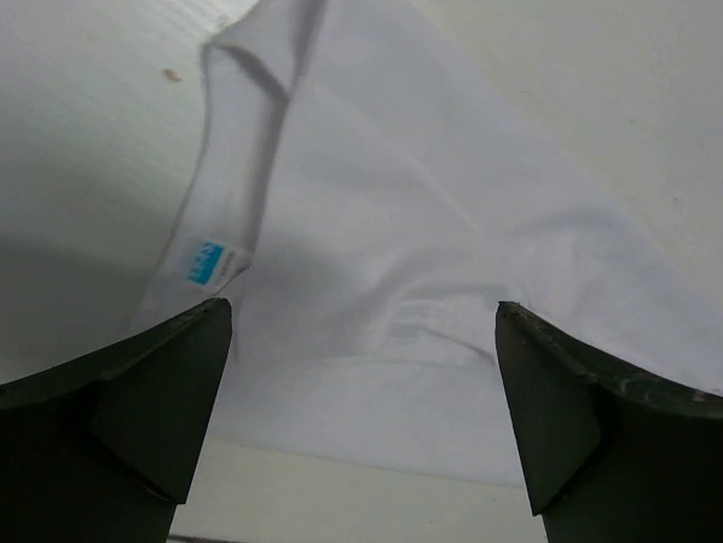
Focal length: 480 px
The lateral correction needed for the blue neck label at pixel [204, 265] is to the left.
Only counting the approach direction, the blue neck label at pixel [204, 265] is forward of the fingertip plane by 2 inches.
